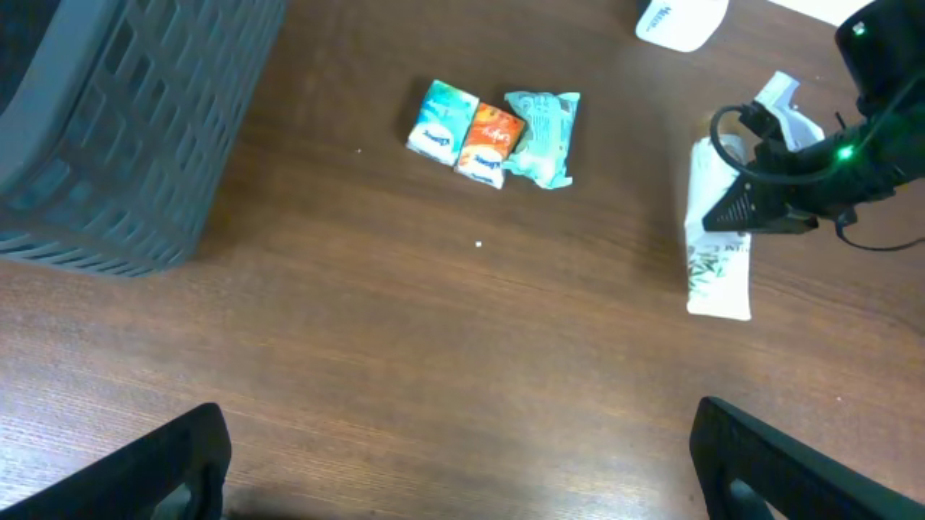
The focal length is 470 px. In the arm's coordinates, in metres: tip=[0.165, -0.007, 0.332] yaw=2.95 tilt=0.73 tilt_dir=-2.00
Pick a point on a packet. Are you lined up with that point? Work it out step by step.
Packet: at (496, 129)
Where the gripper would land, going straight down: (383, 391)
Error right in the image ≈ 0.098 m
Error up in the image ≈ 0.253 m
Image right, in the arm's axes = (cos(yaw), sin(yaw)) = (cos(2.95), sin(2.95)) = (-0.982, 0.190)
Image up, in the arm's axes = (-sin(yaw), cos(yaw)) = (-0.190, -0.982)
Move = error right × image right + error up × image up = 0.098 × (-0.982, 0.190) + 0.253 × (-0.190, -0.982) = (-0.144, -0.230) m
New position = tip + move = (0.165, -0.007) + (-0.144, -0.230) = (0.021, -0.237) m
Distance to move = √((-0.144)² + (-0.230)²) = 0.271 m
Lined up (within 0.02 m)? 0.271 ≥ 0.02, so no
